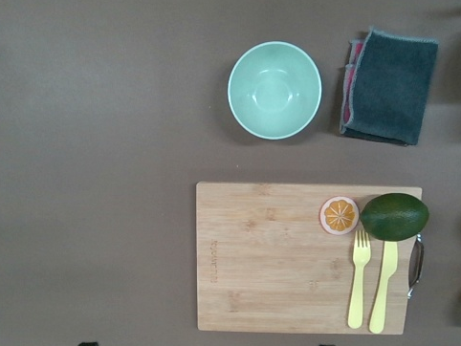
**Question:** Do you know how wide the orange slice is? Measure in cm.
**Answer:** 5.6

**Question:** What distance separates the orange slice from the camera? Measure in cm.
**Answer:** 54.1

**Question:** Give me the depth of the cutting board at [275, 274]. Measure in cm.
**Answer:** 56.9

